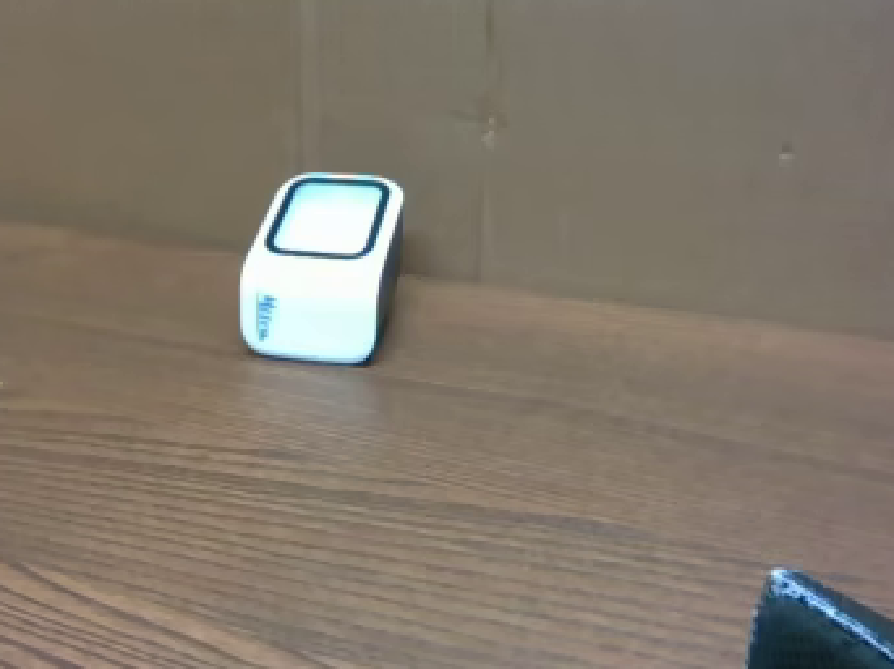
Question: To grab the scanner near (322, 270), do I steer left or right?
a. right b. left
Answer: b

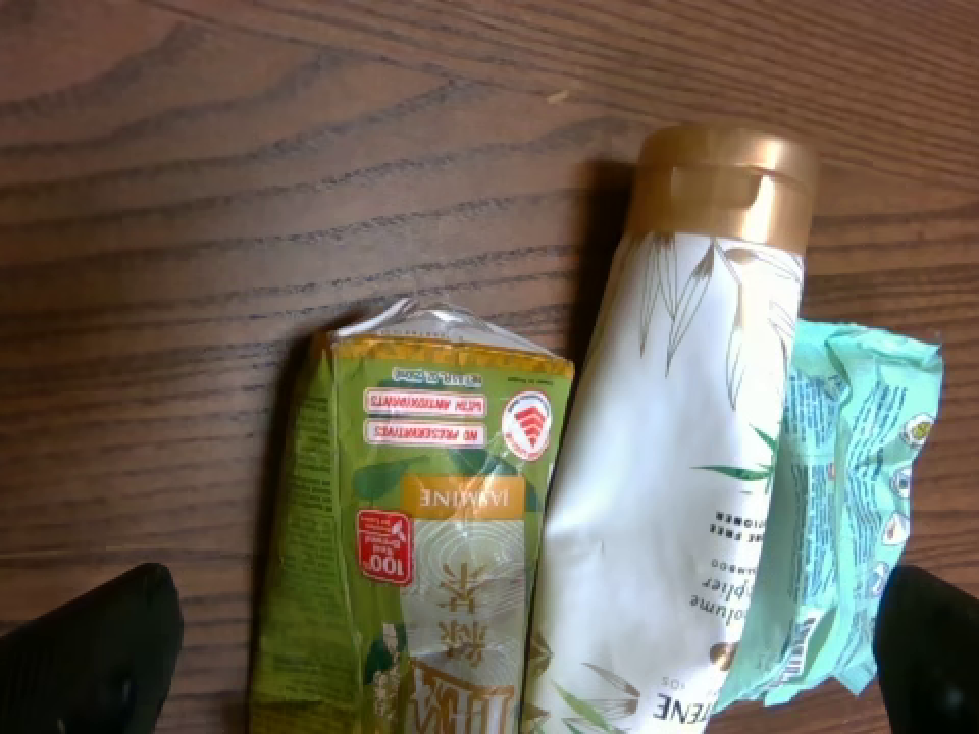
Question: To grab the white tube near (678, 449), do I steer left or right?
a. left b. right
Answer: b

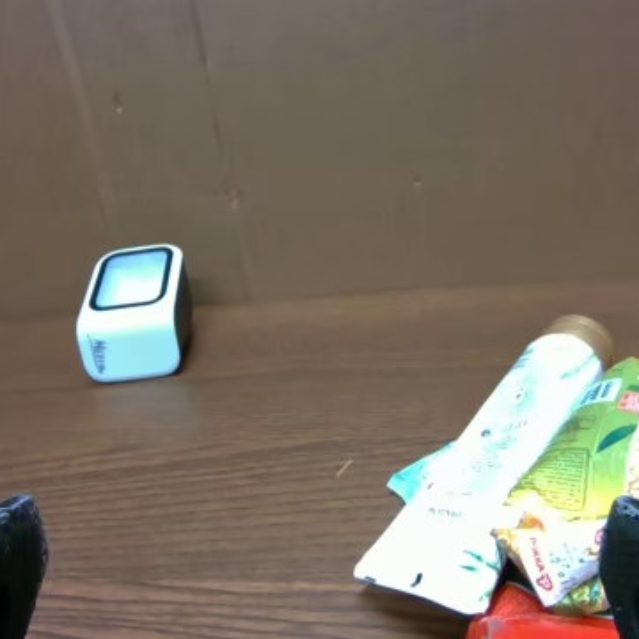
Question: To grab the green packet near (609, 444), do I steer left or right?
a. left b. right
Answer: b

